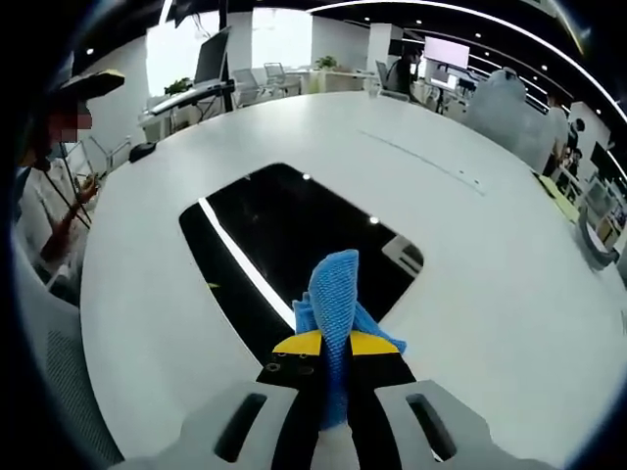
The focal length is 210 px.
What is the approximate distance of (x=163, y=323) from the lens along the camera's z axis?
12.3 cm

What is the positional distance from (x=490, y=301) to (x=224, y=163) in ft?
1.305

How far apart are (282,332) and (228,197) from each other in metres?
0.170

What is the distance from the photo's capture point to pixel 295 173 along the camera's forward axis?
0.253 metres

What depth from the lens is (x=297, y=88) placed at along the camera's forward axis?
3454mm

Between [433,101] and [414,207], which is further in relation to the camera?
[433,101]

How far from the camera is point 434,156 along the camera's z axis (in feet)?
1.115

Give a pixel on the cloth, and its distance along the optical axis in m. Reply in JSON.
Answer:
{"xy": [333, 305], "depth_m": 0.106}

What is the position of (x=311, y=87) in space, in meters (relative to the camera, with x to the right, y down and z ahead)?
(-0.279, -2.959, 3.225)

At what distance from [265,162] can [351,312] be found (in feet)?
0.857

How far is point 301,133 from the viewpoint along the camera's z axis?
1.215ft

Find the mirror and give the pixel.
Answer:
[284,235]

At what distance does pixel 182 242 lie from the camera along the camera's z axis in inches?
7.08

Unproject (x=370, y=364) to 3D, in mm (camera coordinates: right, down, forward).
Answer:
(18, 49, 69)

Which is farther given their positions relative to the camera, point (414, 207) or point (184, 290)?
point (414, 207)

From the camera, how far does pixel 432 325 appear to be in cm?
13.5

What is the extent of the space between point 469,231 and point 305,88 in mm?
4549

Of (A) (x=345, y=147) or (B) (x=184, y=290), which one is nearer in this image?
(B) (x=184, y=290)

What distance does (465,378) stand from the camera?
10.3 cm
